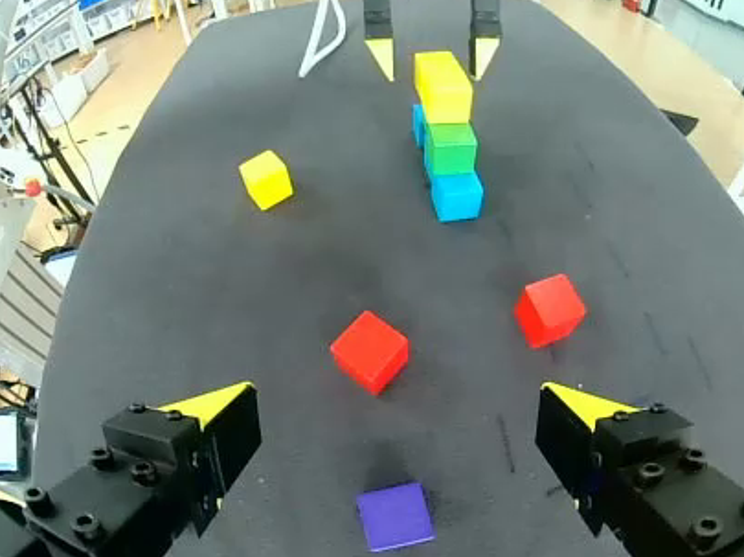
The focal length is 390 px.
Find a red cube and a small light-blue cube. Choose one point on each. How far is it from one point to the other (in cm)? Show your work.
Red cube: at (370, 350), depth ≈ 19.8 cm
Small light-blue cube: at (460, 193), depth ≈ 27.1 cm
Offset across the image ≈ 10.8 cm
Depth offset = 27.1 - 19.8 = 7.3 cm
Total distance = √(offset across the image² + depth offset²) = √(10.8² + 7.3²) = 13.0 cm
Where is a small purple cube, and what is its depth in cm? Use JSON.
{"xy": [394, 513], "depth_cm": 14.7}
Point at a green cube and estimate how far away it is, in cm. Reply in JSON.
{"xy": [450, 142], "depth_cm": 25.6}
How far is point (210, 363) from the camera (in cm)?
21.9
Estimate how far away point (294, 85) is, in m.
0.42
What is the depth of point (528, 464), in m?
0.19
